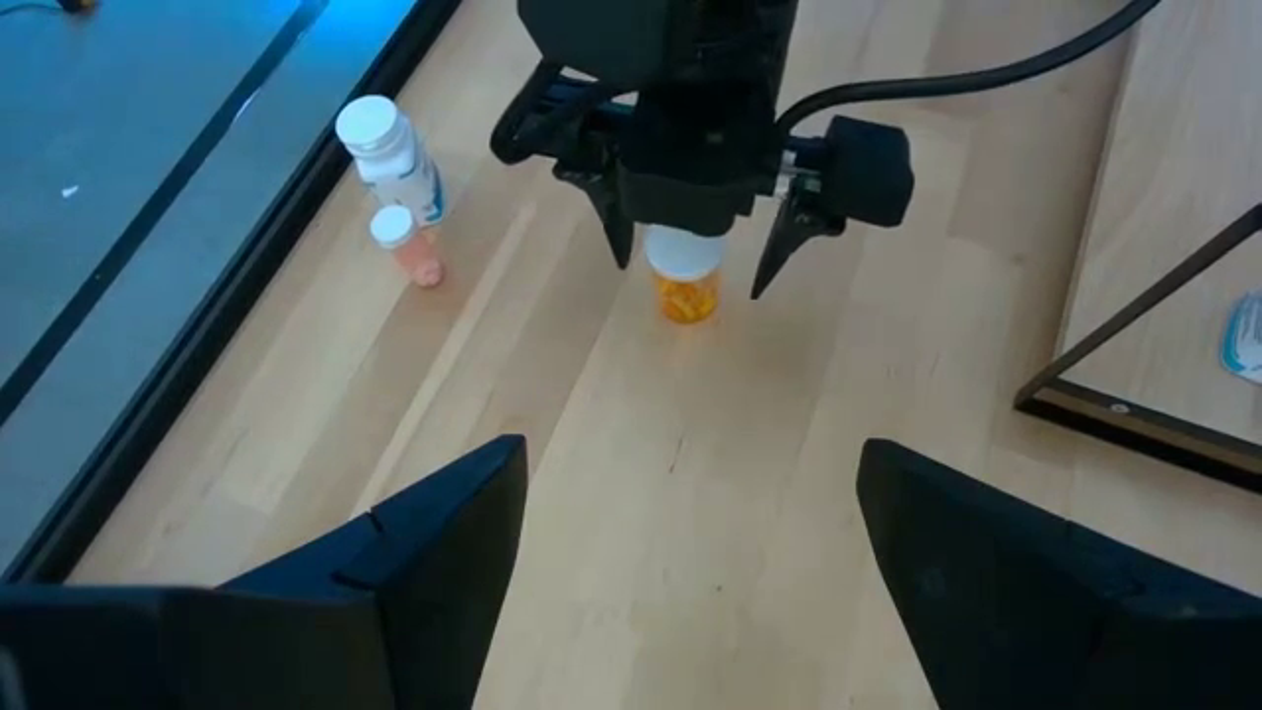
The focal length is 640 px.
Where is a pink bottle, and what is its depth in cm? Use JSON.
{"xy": [405, 239], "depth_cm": 38.5}
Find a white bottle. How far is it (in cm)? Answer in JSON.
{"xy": [379, 137], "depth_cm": 38.5}
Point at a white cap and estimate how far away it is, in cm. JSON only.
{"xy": [685, 255], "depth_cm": 35.0}
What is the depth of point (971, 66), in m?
0.468
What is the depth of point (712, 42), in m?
0.240
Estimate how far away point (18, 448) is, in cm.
142.4
